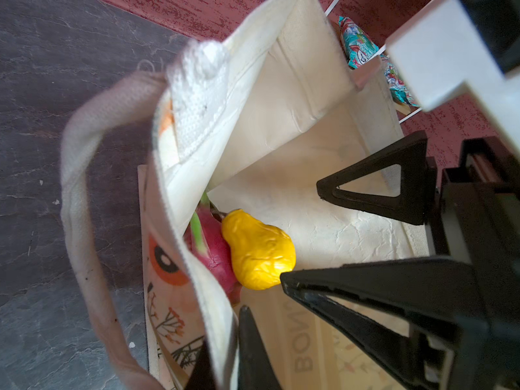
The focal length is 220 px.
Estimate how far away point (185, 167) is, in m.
0.09
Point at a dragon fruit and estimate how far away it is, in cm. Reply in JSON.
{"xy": [207, 245], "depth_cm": 23.8}
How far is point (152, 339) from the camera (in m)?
0.26
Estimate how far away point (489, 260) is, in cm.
7.4
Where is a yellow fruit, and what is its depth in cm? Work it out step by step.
Location: (262, 245)
Opposite edges: (231, 255), (289, 237)
Size in pixels = √((289 − 231)² + (255 − 237)²) = 61 px
True size ≈ 6.1 cm
Distance from the camera = focal length × true size ÷ size in pixels = 220 × 6.1 ÷ 61 = 22.0 cm
